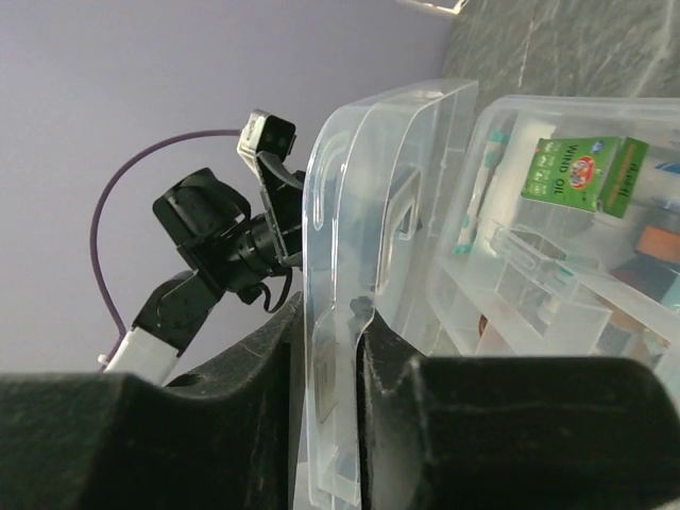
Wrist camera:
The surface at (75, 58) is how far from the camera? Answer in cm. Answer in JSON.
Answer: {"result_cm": 68.3}
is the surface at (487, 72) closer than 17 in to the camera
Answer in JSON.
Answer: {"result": false}
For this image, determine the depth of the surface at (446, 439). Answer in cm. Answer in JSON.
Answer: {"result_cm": 3.1}
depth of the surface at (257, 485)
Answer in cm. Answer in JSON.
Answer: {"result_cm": 7.0}
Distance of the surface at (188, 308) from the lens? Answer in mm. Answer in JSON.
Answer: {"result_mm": 400}
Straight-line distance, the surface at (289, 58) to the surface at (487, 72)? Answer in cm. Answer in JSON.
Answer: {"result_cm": 35.3}
